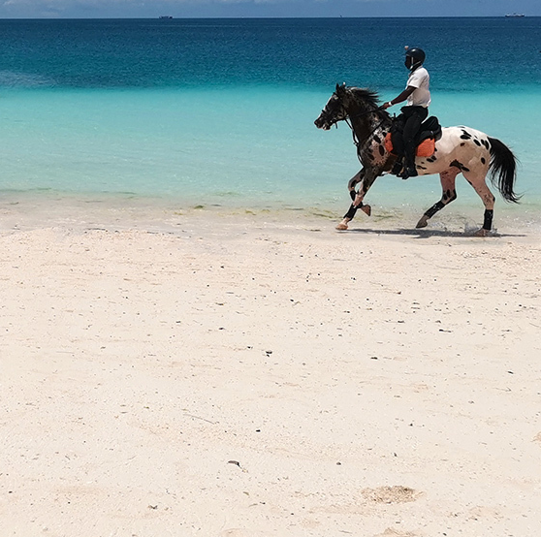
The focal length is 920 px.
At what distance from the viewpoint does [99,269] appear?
894cm

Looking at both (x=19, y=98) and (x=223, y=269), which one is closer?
(x=223, y=269)

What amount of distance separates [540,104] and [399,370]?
27628mm

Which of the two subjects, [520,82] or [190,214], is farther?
[520,82]

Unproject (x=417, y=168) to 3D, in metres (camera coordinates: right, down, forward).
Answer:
(1.85, -1.26, 11.60)

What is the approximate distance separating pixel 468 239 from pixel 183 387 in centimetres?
633

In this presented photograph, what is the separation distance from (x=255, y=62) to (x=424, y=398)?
57.2 m

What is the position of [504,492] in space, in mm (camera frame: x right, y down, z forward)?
(1212, 1161, 4651)

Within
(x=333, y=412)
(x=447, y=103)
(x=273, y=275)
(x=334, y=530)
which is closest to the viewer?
(x=334, y=530)

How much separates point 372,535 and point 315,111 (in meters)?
24.2

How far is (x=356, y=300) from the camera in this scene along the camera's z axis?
8.08 metres

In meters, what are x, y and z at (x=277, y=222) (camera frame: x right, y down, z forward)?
(0.10, -0.61, 12.33)

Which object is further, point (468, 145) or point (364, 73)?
point (364, 73)

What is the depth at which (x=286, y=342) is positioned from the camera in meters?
6.83

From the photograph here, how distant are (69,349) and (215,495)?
2338 mm

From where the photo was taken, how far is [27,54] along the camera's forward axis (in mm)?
69372

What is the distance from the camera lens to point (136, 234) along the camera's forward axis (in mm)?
11026

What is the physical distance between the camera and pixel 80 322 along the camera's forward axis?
7.21 meters

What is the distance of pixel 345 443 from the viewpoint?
17.1ft

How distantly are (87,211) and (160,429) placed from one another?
799cm

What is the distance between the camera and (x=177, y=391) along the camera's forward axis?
588 centimetres

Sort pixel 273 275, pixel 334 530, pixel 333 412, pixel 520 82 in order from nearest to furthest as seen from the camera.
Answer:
pixel 334 530 → pixel 333 412 → pixel 273 275 → pixel 520 82

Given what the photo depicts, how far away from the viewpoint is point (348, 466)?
4.94 m
